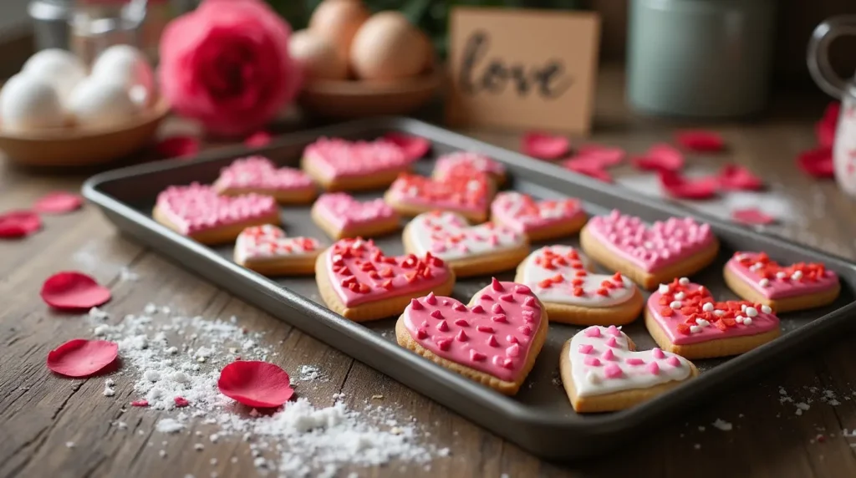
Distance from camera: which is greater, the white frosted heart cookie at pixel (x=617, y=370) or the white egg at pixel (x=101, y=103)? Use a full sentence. Depth comparison of the white frosted heart cookie at pixel (x=617, y=370) and the white egg at pixel (x=101, y=103): the farther is the white egg.
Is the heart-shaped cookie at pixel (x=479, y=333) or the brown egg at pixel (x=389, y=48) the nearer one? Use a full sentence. Between the heart-shaped cookie at pixel (x=479, y=333) and the brown egg at pixel (x=389, y=48), the one more in the foreground is the heart-shaped cookie.
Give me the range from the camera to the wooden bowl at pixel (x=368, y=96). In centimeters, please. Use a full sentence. The picture puts the wooden bowl at pixel (x=368, y=96) at a depth of 93.8 cm.
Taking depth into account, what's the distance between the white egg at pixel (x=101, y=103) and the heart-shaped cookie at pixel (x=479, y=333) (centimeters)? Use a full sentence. From the white egg at pixel (x=101, y=103) to the heart-shaped cookie at pixel (x=479, y=333) it is 32.9 cm.
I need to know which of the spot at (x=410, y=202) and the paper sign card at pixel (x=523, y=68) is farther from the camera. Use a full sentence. Of the spot at (x=410, y=202) and the paper sign card at pixel (x=523, y=68), the one farther from the camera is the paper sign card at pixel (x=523, y=68).
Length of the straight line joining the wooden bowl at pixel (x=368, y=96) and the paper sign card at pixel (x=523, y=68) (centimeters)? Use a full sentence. In the real scene, the wooden bowl at pixel (x=368, y=96) and the paper sign card at pixel (x=523, y=68) are separated by 10.2 cm, point to point.
